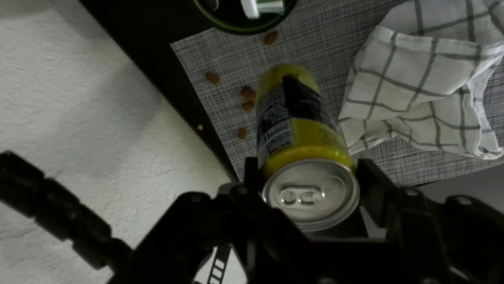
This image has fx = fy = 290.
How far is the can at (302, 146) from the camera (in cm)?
16.0
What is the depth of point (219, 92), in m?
0.380
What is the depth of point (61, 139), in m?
0.236
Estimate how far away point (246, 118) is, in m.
0.404
